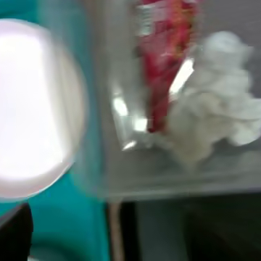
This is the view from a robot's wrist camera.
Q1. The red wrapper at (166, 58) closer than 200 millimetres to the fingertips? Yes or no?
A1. Yes

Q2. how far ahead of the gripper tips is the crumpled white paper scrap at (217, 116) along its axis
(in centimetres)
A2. ~9.0 centimetres

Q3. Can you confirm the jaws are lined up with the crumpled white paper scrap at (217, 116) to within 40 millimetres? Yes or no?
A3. No

